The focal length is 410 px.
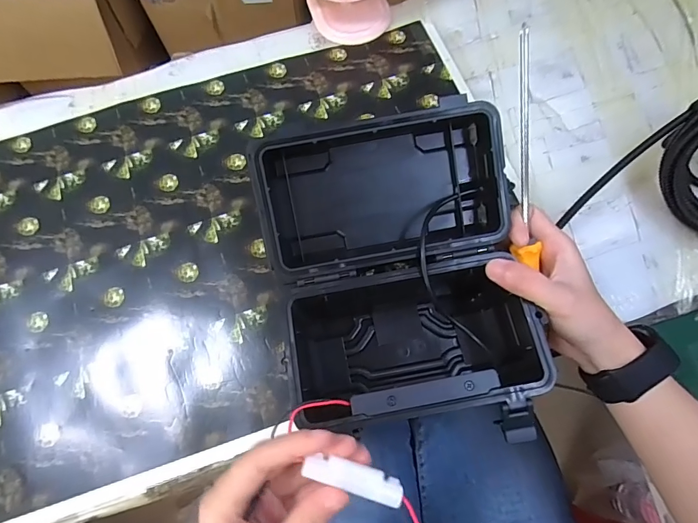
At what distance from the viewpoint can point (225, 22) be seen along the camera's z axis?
114.2 centimetres

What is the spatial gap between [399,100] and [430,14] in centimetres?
13.3

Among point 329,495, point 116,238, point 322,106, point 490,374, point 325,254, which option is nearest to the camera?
point 329,495

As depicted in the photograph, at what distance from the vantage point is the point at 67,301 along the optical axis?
1.273 ft

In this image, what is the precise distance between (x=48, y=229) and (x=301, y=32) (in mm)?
354

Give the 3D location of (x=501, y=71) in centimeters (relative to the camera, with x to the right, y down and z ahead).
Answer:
(17.0, -21.2, 45.7)

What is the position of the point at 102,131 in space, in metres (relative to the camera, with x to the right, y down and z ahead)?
(-0.270, -0.143, 0.448)

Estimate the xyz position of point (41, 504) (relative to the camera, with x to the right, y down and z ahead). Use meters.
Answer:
(-0.251, 0.198, 0.333)

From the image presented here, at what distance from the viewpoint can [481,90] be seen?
449 millimetres

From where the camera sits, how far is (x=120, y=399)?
0.36 metres

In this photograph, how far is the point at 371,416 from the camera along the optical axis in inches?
10.51

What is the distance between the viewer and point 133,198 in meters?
0.42

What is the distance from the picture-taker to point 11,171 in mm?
434

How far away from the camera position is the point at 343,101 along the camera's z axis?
451 mm

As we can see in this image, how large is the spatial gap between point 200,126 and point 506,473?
51.8 centimetres

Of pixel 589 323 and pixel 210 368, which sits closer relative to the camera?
pixel 589 323

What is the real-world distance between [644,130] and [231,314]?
451mm

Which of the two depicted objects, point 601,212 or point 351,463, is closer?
point 351,463

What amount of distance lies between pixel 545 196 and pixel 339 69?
26.4 centimetres

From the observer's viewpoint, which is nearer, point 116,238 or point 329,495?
point 329,495

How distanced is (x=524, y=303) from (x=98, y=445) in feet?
1.19

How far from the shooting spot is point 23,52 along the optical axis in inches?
42.40

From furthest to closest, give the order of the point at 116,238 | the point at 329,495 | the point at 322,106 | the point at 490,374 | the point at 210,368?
the point at 322,106 → the point at 116,238 → the point at 210,368 → the point at 490,374 → the point at 329,495
